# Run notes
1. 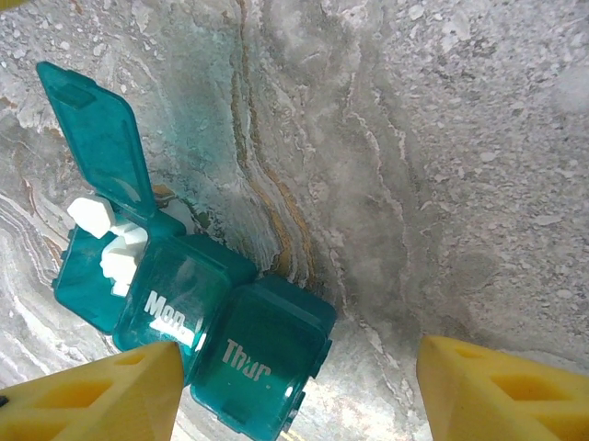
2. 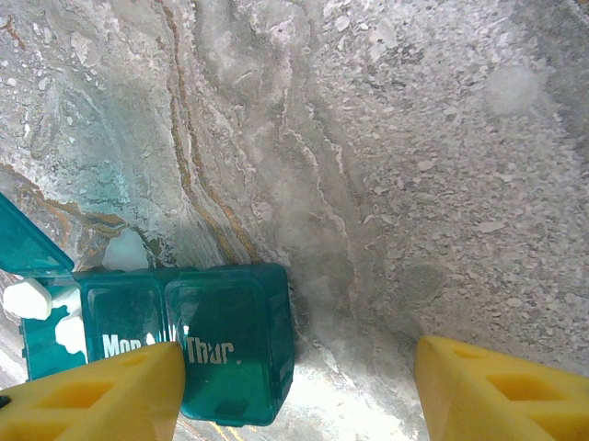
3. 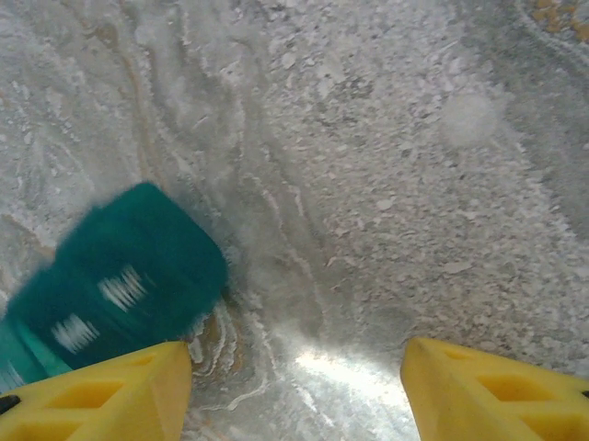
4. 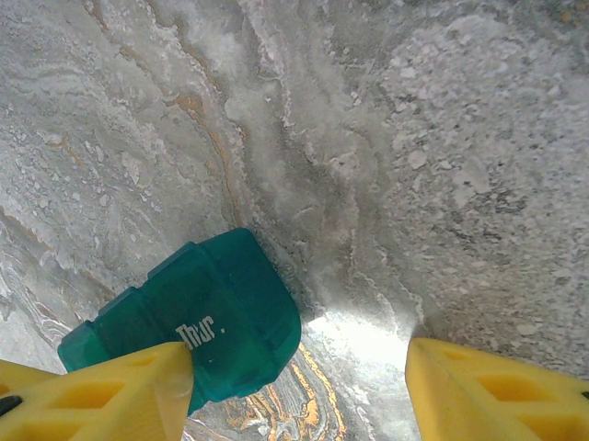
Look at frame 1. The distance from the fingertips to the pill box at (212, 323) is 1 in.
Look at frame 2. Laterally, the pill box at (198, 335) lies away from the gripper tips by 1 in to the left.
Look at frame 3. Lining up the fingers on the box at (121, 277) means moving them 2 in to the left and 1 in up.
